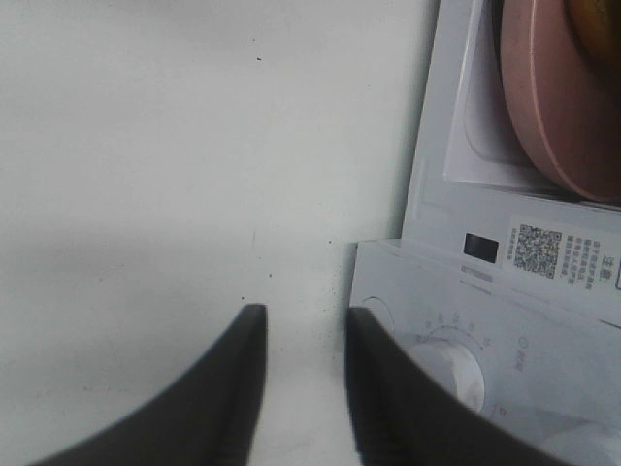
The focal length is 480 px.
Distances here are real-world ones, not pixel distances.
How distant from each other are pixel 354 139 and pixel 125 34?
139 millimetres

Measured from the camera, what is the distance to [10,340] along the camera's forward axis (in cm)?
22.9

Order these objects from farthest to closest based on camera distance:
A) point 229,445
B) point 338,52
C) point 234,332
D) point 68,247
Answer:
1. point 338,52
2. point 68,247
3. point 234,332
4. point 229,445

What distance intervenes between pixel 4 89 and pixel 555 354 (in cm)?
24.7

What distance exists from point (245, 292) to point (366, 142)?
0.389 ft

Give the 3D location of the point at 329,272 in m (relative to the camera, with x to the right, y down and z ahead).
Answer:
(0.012, 0.037, 0.311)

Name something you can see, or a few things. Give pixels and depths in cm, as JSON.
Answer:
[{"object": "dial", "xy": [451, 364], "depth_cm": 21.6}]

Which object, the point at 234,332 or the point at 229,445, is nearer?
the point at 229,445

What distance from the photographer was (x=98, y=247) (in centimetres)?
23.9

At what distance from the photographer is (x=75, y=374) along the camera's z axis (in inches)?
9.68

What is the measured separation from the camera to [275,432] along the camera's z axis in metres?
0.314

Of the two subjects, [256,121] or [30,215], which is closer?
[30,215]

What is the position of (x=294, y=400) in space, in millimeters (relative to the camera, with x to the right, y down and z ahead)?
(-11, 120, 317)

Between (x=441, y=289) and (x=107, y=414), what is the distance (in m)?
0.185

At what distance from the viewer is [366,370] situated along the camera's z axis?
0.319 ft

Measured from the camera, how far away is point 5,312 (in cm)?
22.6

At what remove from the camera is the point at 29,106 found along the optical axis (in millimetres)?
215

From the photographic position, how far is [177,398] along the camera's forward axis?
76 mm
